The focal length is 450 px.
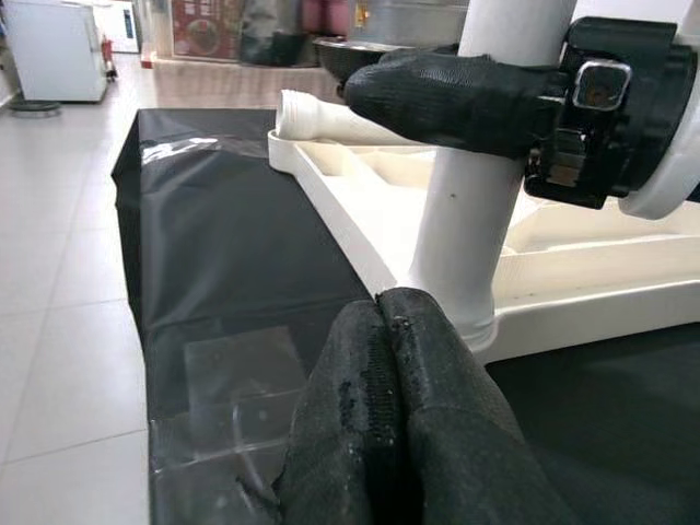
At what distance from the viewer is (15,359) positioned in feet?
2.96

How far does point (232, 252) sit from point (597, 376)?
0.22 m

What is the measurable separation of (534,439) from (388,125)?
5.49 inches

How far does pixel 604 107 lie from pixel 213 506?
16.9cm

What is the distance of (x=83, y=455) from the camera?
2.559ft

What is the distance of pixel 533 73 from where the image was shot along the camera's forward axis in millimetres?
120

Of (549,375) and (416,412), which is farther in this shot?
(549,375)

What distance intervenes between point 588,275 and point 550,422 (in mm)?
88

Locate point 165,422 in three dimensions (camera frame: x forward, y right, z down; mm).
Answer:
(172, -74, 64)

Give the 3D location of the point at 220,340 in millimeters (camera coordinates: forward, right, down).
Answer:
(214, -64, 39)

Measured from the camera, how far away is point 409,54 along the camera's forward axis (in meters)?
0.13

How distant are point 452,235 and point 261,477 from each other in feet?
0.36

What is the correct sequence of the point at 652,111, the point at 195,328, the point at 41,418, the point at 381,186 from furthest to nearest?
the point at 41,418 → the point at 381,186 → the point at 195,328 → the point at 652,111

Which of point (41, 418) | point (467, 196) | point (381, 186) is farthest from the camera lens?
point (41, 418)

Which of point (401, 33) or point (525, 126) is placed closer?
point (525, 126)

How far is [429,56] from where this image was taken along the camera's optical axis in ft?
0.41

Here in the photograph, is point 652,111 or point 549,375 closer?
point 652,111

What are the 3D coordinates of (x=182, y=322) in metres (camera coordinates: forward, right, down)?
(0.224, -0.087, 0.031)

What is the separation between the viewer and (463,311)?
0.576 ft

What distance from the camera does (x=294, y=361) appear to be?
0.21 m

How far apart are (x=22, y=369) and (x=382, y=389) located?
1085 mm

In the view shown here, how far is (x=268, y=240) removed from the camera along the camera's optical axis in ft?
0.99

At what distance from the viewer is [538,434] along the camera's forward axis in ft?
0.60
